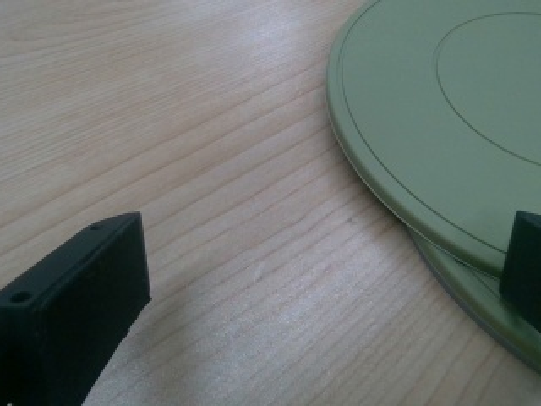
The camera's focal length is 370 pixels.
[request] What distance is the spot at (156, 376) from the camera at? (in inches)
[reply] 3.9
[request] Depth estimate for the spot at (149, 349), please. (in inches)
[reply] 4.1
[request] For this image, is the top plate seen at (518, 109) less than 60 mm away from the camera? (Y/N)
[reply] N
